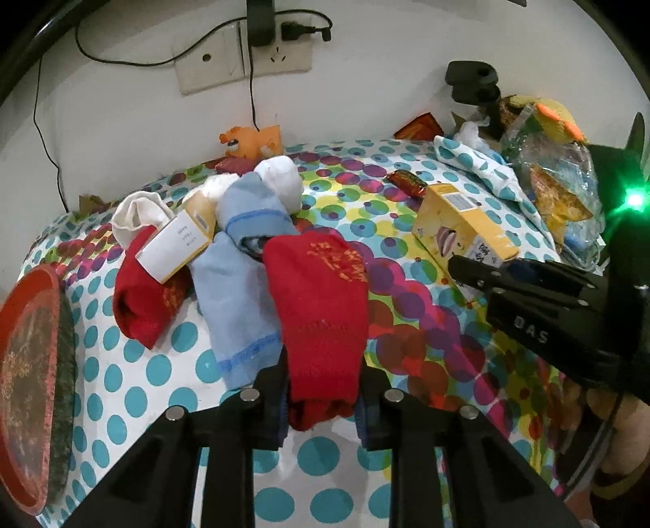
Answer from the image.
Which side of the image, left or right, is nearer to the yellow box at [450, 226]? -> right
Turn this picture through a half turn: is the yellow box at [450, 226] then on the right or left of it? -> left
